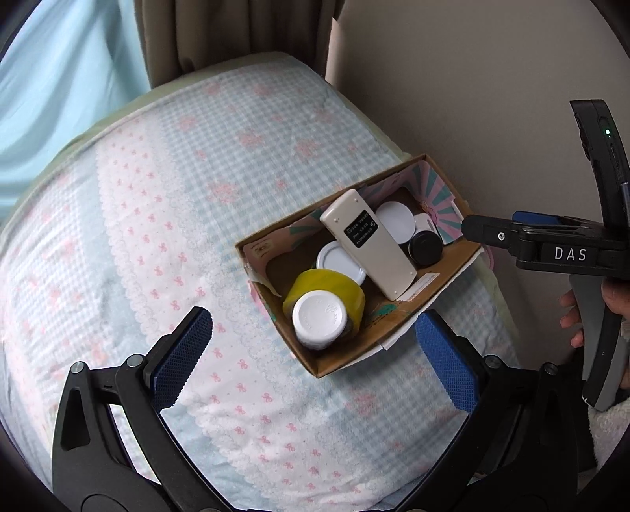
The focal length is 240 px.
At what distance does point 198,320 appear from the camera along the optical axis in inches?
3.78

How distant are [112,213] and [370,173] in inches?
19.55

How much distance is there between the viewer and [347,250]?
296mm

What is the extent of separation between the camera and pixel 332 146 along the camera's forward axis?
0.44 m

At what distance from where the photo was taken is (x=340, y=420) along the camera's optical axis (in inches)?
11.24

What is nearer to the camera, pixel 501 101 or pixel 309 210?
pixel 309 210

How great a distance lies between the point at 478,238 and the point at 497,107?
446mm

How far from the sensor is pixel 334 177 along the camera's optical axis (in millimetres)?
419

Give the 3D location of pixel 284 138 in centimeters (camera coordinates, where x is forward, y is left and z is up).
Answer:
(43.4, 6.0, 19.8)

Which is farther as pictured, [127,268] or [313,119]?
[313,119]

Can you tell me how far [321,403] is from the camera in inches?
11.75

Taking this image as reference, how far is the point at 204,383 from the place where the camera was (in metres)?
0.29

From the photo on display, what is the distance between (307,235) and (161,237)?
24.1cm

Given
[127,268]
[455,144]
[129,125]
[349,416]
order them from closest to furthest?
1. [349,416]
2. [127,268]
3. [129,125]
4. [455,144]

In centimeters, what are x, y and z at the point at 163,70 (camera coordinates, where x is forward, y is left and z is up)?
(45.5, 42.6, 48.0)

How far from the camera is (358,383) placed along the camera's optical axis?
1.024 ft

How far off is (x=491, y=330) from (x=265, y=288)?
0.42 metres

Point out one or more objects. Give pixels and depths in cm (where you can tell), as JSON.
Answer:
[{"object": "white-capped bottle", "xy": [320, 320], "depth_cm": 20.8}, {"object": "bed", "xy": [158, 221], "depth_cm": 34.7}, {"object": "yellow tape roll", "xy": [329, 286]}]
